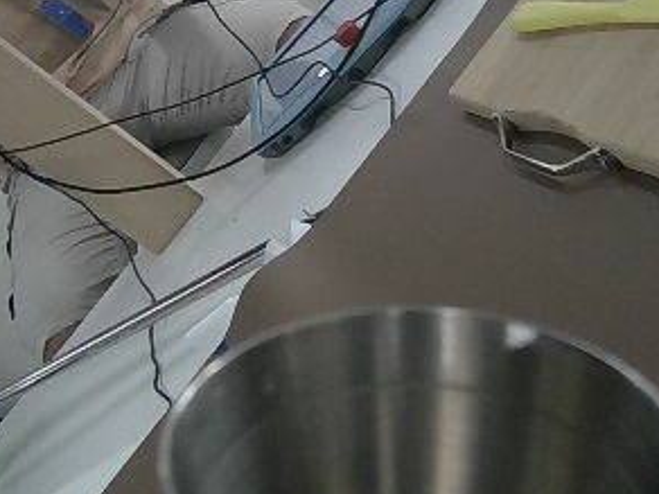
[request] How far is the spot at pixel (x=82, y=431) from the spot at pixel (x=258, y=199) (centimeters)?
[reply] 31.0 centimeters
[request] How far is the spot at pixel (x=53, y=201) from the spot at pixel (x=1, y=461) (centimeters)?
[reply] 41.3 centimeters
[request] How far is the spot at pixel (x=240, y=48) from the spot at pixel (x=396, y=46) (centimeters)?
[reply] 41.9 centimeters
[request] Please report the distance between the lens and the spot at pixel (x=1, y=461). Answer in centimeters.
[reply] 129.0 centimeters
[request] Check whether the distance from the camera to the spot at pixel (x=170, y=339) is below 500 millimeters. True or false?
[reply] False
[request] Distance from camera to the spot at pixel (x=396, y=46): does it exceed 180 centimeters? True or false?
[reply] False
